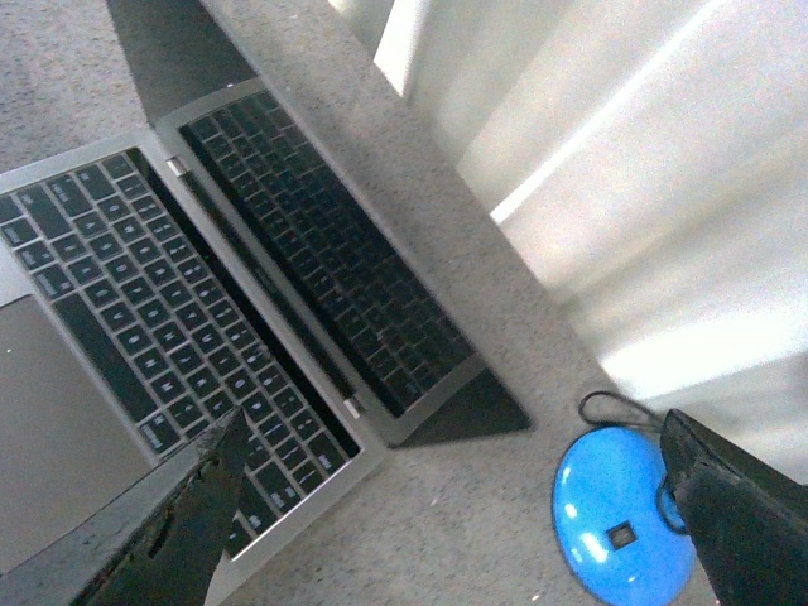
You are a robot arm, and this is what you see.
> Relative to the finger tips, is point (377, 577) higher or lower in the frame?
Lower
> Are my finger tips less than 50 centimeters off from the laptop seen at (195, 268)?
Yep
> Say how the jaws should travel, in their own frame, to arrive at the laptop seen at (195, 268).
15.3 centimeters to the left / 7.9 centimeters down / 23.7 centimeters forward
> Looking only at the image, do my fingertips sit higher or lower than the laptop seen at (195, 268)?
Lower
